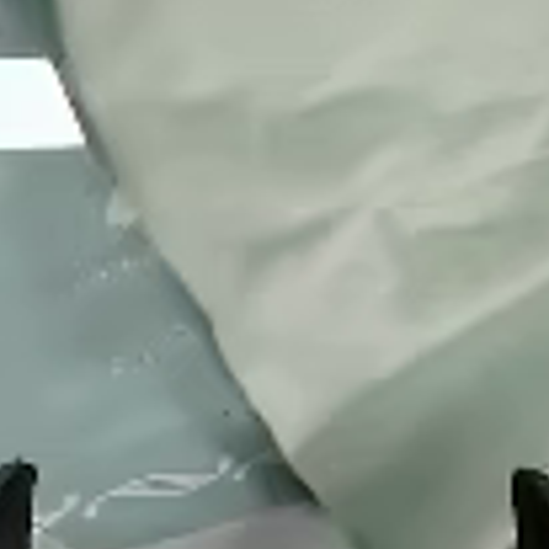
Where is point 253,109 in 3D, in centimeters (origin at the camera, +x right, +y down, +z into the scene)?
(-0.3, -2.6, 20.5)

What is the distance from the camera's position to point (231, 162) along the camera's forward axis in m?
0.210

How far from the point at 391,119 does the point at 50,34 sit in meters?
0.071

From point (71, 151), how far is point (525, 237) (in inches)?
4.55

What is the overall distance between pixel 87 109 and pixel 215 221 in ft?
0.123

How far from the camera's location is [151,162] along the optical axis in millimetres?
200

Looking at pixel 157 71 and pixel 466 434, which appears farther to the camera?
pixel 466 434

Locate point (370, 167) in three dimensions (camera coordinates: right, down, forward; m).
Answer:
(0.017, -0.019, 0.230)

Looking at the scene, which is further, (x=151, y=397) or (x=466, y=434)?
(x=466, y=434)

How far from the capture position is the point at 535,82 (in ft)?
0.789

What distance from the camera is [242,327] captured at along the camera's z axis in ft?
0.784

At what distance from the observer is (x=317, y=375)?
26.3 centimetres

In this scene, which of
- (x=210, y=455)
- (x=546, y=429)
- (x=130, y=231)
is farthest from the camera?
(x=546, y=429)

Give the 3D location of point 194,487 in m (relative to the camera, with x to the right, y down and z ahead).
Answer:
(-0.017, 0.044, 0.265)

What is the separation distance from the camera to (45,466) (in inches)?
9.21

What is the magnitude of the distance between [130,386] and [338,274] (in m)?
0.045

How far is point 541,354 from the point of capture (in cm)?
30.4

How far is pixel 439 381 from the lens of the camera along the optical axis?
0.290 m

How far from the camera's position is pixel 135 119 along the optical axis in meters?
0.193

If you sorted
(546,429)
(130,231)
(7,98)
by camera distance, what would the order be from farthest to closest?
(546,429) → (130,231) → (7,98)

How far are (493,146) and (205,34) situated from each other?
0.252 ft

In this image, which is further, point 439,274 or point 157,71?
point 439,274

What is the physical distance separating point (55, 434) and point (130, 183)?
0.054m
